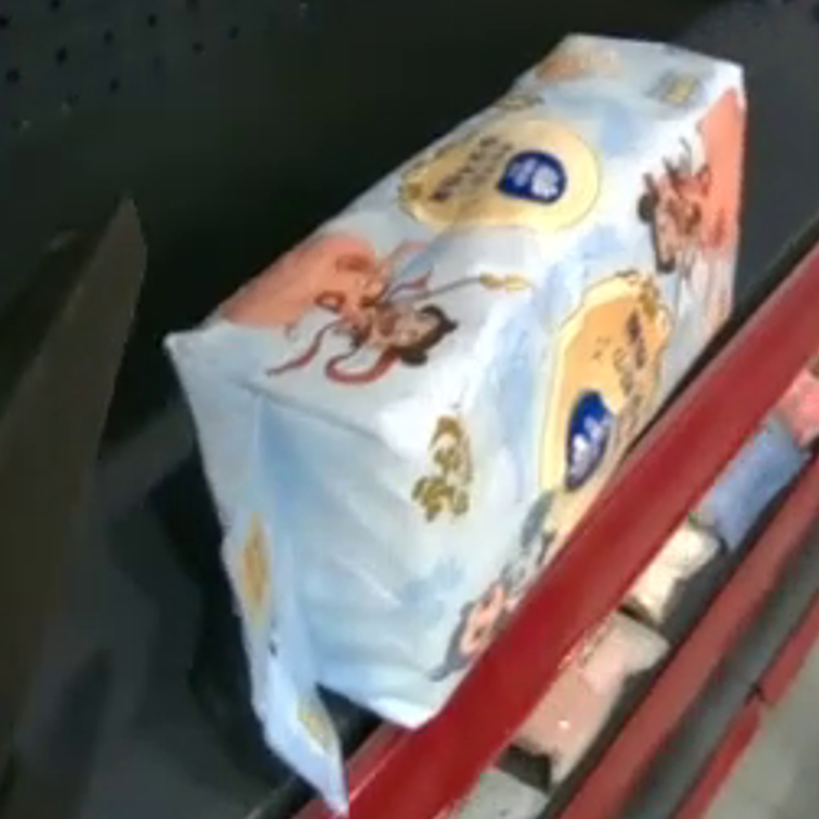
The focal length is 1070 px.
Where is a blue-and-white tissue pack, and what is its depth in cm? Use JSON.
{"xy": [432, 376], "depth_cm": 24.2}
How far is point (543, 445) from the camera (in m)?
0.275
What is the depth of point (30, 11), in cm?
44.9
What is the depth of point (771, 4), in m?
0.663
